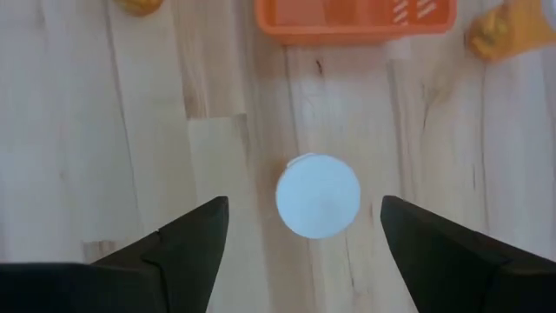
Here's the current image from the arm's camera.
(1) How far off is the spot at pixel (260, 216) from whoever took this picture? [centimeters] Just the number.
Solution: 21
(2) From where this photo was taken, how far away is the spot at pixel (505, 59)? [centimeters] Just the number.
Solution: 22
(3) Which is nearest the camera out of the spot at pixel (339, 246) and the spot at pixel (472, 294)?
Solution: spot at pixel (472, 294)
